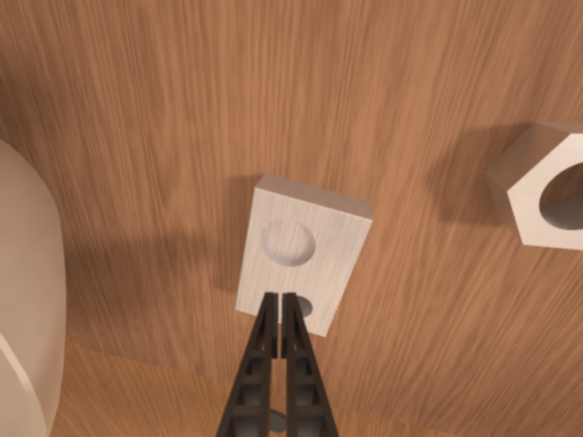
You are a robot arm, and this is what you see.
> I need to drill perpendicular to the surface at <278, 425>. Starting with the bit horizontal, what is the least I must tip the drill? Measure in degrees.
90
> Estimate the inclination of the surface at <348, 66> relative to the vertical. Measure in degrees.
90
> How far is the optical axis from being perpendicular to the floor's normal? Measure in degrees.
61
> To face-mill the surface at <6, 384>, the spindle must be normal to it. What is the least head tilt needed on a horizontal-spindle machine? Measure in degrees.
40
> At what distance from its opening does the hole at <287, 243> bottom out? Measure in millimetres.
4
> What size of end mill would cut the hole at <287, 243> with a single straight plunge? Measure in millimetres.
24
